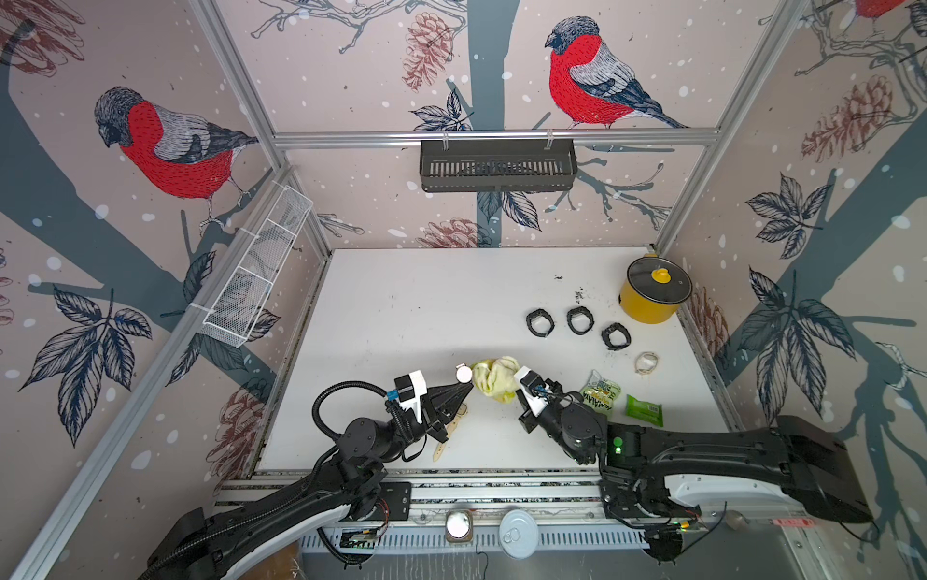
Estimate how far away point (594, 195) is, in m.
1.126
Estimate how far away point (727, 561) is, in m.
0.694
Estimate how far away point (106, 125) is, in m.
0.552
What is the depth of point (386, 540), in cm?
70.7
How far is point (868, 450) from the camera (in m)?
0.592
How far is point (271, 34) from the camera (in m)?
0.781
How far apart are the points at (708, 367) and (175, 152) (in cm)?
137.7
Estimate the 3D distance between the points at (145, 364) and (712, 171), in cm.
137.9
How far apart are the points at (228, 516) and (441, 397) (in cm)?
33.5
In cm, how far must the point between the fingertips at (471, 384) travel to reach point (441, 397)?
6.2
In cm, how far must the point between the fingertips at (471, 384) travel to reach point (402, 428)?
14.2
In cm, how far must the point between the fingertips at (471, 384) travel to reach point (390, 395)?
15.5
